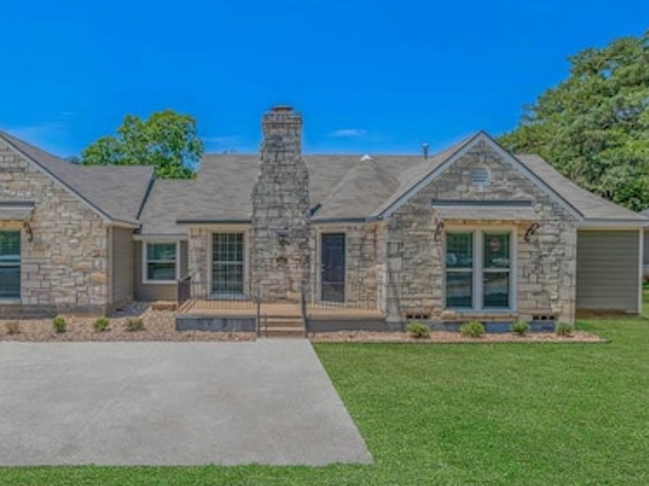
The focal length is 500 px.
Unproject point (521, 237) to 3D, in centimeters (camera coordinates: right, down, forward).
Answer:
(479, -10, 1334)

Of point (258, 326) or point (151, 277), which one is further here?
point (151, 277)

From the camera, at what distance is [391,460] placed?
206 inches

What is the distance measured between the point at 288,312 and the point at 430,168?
519cm

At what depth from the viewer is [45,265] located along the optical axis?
1381 centimetres

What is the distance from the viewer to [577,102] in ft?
91.6

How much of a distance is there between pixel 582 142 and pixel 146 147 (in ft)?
97.3

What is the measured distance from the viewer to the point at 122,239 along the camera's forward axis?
52.4 feet

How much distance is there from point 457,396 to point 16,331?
33.6ft

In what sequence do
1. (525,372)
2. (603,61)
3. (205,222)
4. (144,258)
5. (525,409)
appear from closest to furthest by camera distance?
(525,409)
(525,372)
(205,222)
(144,258)
(603,61)

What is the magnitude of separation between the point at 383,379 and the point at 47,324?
31.7ft

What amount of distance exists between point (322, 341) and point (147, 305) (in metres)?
8.19

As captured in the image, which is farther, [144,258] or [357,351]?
[144,258]

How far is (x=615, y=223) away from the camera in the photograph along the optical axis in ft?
53.2

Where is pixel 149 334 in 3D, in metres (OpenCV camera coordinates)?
(-4.30, 2.25, 11.69)

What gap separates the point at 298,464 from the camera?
16.6 ft

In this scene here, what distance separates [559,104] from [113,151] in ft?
103

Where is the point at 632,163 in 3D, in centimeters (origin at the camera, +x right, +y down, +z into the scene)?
(1358, -352, 2497)

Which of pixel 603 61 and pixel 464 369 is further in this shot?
pixel 603 61

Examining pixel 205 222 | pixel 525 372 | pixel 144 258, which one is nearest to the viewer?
pixel 525 372

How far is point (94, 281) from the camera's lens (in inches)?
552

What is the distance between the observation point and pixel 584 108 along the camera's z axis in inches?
1082

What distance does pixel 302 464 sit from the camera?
5065mm
